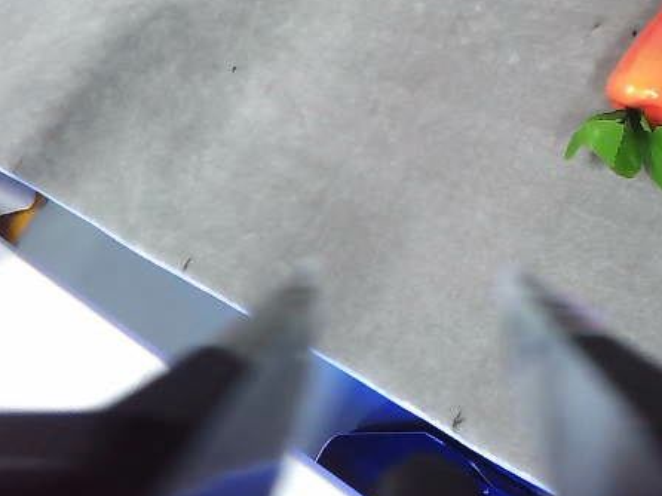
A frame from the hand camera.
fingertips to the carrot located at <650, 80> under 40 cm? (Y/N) Y
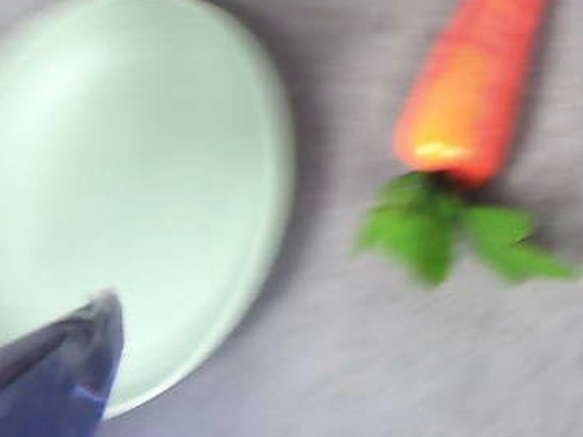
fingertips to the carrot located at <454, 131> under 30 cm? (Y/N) Y
